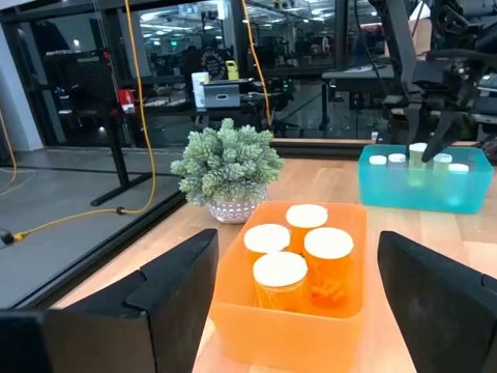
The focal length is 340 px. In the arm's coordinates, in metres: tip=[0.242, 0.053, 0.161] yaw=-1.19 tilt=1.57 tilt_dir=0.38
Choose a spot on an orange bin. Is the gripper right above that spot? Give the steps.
Orange bin: pixel (300, 342)
Where the gripper would land: below the picture
Offset right in the picture: about 0.007 m
Offset up in the picture: about 0.098 m
Picture right, in the arm's axes = (cos(yaw), sin(yaw)) = (cos(-1.19), sin(-1.19)) = (0.372, -0.928)
Picture up, in the arm's axes = (-sin(yaw), cos(yaw)) = (0.928, 0.372)
Move = offset right * picture right + offset up * picture up = 0.007 * (0.372, -0.928) + 0.098 * (0.928, 0.372) = (0.094, 0.030) m
Target = tip + move = (0.242, 0.053) + (0.094, 0.030) = (0.336, 0.083) m
Distance to move = sqrt(0.094^2 + 0.030^2) = 0.099 m
Lined up (within 0.02 m)? 0.099 >= 0.02, so no
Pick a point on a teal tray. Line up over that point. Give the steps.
Teal tray: pixel (425, 188)
Where the gripper would land: below the picture
Offset right in the picture: about 0.209 m
Offset up in the picture: about 0.357 m
Picture right, in the arm's axes = (cos(yaw), sin(yaw)) = (cos(-1.19), sin(-1.19)) = (0.372, -0.928)
Picture up, in the arm's axes = (-sin(yaw), cos(yaw)) = (0.928, 0.372)
Move = offset right * picture right + offset up * picture up = 0.209 * (0.372, -0.928) + 0.357 * (0.928, 0.372) = (0.409, -0.061) m
Target = tip + move = (0.242, 0.053) + (0.409, -0.061) = (0.651, -0.008) m
Distance to move = sqrt(0.409^2 + (-0.061)^2) = 0.414 m
Lined up before the move (within 0.02 m)? 0.414 >= 0.02, so no
